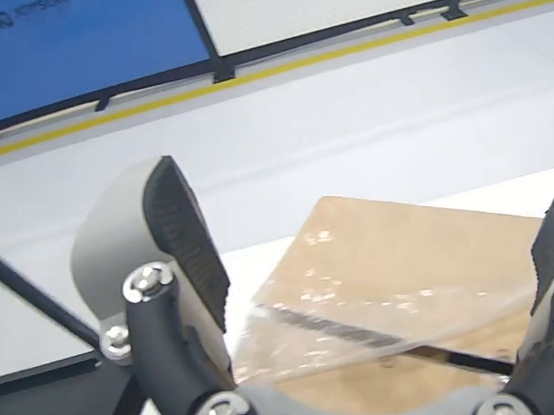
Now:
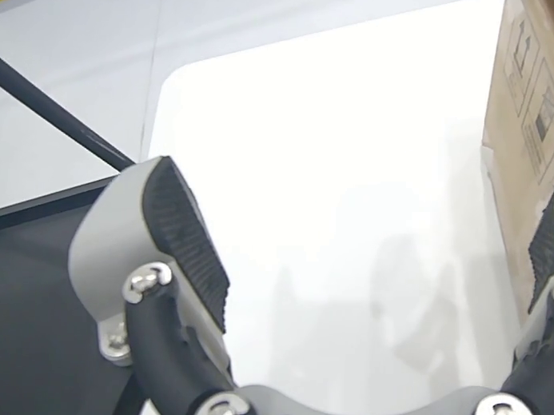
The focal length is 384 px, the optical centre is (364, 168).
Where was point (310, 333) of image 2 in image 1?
out of view
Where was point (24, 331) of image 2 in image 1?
out of view
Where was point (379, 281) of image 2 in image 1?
out of view
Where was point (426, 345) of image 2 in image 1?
out of view
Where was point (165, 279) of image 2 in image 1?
on the gripper
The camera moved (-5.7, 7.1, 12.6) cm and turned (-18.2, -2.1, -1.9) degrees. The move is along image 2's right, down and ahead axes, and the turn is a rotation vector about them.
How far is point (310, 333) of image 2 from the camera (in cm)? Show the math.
In image 1: out of view, so can't triangulate
Estimated depth ≈ 25.9 cm
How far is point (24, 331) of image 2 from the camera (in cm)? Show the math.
In image 1: out of view, so can't triangulate
Estimated depth ≈ 53.0 cm
